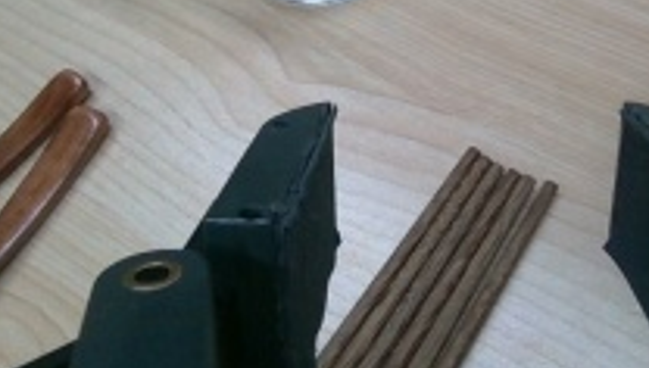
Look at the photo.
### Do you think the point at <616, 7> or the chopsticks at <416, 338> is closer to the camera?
the chopsticks at <416, 338>

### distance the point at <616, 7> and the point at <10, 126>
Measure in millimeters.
222 mm

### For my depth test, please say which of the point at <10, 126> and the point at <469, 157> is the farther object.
the point at <10, 126>

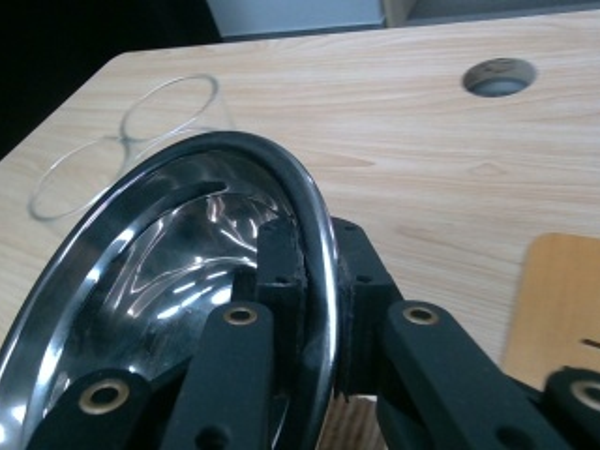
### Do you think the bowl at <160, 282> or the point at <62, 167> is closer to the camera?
the bowl at <160, 282>

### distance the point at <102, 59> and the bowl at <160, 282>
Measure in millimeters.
1575 mm

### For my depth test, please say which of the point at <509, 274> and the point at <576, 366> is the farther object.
the point at <509, 274>

